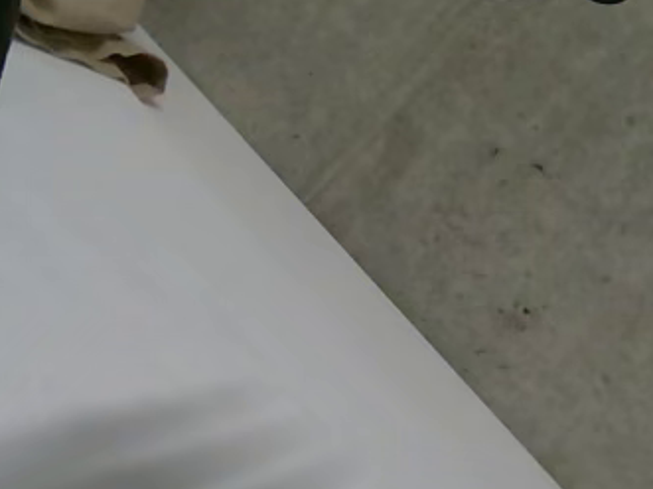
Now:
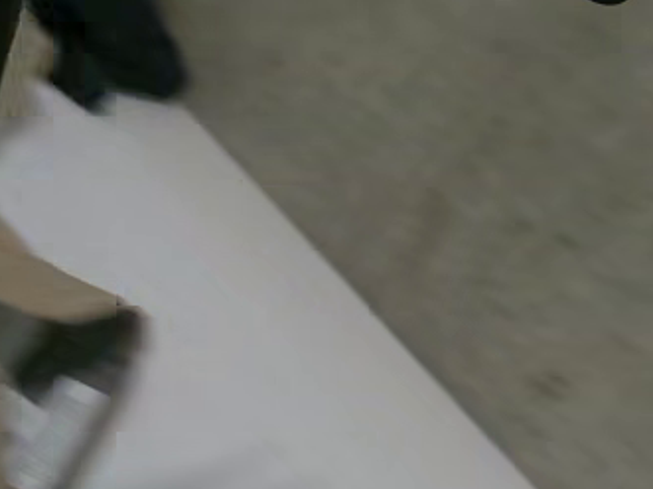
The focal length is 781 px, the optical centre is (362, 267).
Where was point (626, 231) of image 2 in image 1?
[602, 156]
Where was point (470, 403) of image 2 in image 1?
[436, 336]
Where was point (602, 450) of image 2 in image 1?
[572, 383]
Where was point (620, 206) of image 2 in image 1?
[597, 130]
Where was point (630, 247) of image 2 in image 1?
[606, 173]
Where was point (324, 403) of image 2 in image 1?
[284, 312]
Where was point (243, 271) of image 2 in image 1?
[199, 179]
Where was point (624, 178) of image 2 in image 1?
[602, 101]
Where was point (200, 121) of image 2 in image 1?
[157, 42]
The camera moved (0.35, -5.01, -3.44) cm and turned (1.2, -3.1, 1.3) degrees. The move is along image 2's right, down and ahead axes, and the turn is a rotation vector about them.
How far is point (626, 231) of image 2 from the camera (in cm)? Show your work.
Match in image 1: (602, 156)
Lens distortion: small
Corrected for the turn = (602, 156) rotated by (-1.2, 3.1, -1.3) degrees = (646, 165)
Disparity in y = 165 - 231 = -66 px
Pixels from centre = 165 - 267 = -102 px
Depth = (focal length × move down - pixels from centre × move ahead) / disparity = (781 × (-5.01) - (-102) × (-3.44)) / (-66) = (-3912.81 - 350.88) / (-66) = -4263.69 / (-66) = 64.6 cm
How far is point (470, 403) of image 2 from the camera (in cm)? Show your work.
Match in image 1: (436, 336)
Lens distortion: small
Corrected for the turn = (436, 336) rotated by (-1.2, 3.1, -1.3) degrees = (481, 351)
Disparity in y = 351 - 403 = -52 px
Pixels from centre = 351 - 267 = 84 px
Depth = (focal length × move down - pixels from centre × move ahead) / disparity = (781 × (-5.01) - 84 × (-3.44)) / (-52) = (-3912.81 - (-288.96)) / (-52) = -3623.85 / (-52) = 69.7 cm
